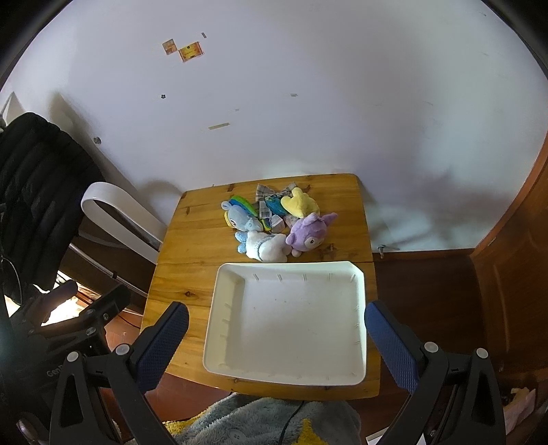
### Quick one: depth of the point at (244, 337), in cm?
approximately 41.9 cm

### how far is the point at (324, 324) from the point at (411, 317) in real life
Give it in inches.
approximately 33.2 in

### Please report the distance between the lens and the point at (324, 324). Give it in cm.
approximately 40.9 cm

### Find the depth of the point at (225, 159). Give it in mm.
approximately 686 mm

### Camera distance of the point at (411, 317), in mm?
approximately 888 mm

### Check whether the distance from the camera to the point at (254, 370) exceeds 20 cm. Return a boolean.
true

